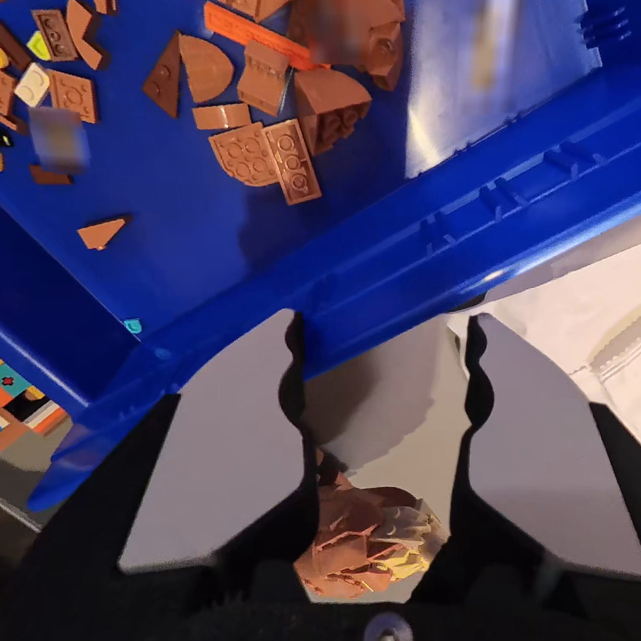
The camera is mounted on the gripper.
From the lens, the surface at column 116, row 364 is about 24.0cm away.
How much farther the surface at column 10, row 526 is than the surface at column 508, row 230 from the camera: 165.9cm.
Measured from the camera, the surface at column 422, row 593 is 21.1cm away.
From where the picture was taken, the surface at column 551, row 586 is about 5.6cm away.
The camera sees the surface at column 242, row 340 at a depth of 11.4cm.
